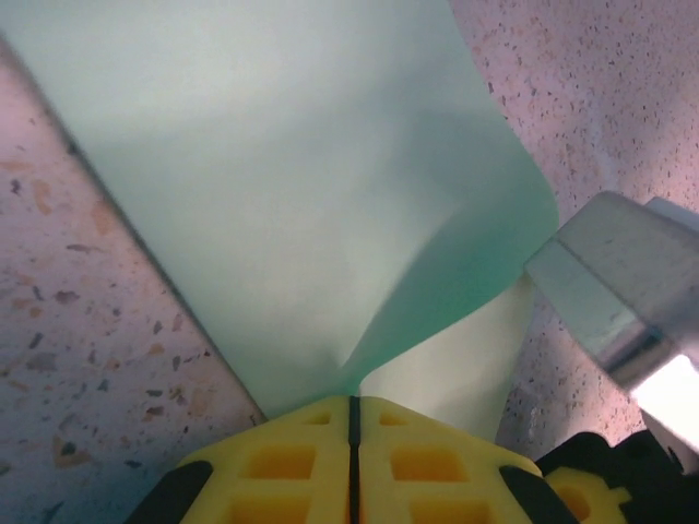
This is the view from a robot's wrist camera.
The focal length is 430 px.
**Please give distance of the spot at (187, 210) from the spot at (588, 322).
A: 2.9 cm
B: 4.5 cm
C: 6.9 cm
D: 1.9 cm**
C

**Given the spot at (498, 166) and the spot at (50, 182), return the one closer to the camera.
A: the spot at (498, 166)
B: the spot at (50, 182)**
B

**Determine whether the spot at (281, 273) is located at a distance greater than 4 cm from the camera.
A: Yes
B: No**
A

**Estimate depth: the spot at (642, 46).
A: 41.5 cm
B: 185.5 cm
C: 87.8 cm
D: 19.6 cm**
D

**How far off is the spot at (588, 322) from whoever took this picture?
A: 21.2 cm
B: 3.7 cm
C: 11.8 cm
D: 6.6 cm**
D

